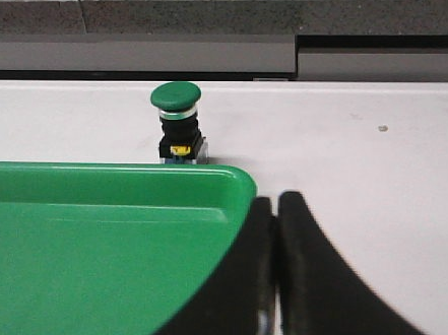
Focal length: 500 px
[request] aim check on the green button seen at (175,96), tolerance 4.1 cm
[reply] No
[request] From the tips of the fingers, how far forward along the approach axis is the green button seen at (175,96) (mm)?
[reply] 253
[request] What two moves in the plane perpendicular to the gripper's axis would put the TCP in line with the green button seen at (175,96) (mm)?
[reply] 78 left, 62 down
